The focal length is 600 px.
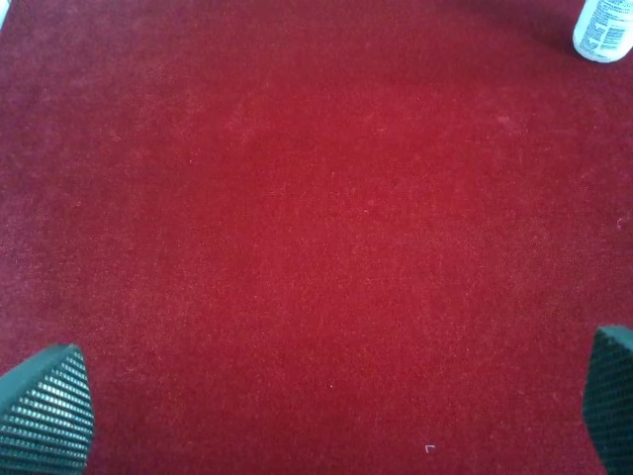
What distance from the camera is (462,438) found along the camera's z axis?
34.5 centimetres

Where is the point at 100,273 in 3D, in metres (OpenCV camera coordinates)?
(-0.146, 0.023, 0.403)

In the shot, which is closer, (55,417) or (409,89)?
(55,417)

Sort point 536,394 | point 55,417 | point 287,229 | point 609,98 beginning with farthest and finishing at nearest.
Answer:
point 609,98, point 287,229, point 536,394, point 55,417

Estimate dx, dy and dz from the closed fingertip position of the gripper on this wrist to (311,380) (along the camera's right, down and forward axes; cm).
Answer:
(-0.9, 5.7, 24.3)

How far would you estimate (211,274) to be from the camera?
40.3 centimetres

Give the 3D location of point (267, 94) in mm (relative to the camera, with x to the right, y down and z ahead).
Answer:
(-43, -118, 495)

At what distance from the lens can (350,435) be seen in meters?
0.345

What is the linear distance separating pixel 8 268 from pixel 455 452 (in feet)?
1.007

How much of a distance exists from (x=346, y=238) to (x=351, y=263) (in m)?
0.020

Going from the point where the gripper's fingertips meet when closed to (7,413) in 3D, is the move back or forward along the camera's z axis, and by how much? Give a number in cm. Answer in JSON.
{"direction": "back", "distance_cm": 2.8}

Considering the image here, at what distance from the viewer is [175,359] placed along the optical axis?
0.370 metres

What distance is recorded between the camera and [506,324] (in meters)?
0.384

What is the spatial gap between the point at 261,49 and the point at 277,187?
15.1 cm

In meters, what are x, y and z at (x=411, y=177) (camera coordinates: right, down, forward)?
(0.069, -0.045, 0.449)

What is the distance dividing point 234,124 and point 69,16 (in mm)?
204

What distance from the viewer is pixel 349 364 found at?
36.9 cm

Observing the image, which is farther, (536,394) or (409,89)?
(409,89)

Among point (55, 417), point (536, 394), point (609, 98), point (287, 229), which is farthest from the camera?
point (609, 98)

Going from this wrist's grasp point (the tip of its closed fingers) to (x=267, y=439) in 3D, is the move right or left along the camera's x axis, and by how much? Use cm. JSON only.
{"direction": "left", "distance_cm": 3.3}

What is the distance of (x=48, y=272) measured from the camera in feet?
1.325

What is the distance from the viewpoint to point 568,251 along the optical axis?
0.414m

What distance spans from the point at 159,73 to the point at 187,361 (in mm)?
259

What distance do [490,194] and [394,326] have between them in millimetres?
130

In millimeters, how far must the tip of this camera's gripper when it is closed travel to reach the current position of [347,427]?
242

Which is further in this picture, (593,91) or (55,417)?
(593,91)

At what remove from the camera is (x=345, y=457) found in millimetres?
339
